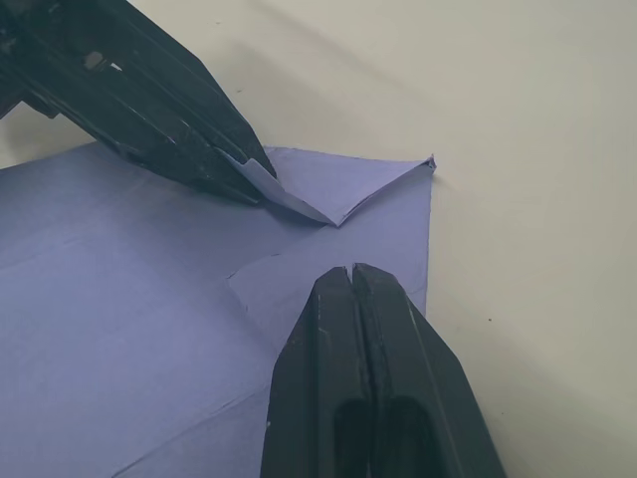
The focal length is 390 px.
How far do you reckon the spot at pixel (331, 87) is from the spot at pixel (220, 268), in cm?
8.8 cm
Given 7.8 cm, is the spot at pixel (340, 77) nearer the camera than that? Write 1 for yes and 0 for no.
0
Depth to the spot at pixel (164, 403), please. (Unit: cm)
8.6 cm
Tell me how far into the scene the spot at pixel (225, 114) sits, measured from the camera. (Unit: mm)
108 mm
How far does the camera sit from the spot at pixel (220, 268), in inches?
4.2 in
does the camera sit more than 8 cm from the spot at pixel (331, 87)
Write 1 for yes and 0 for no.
1
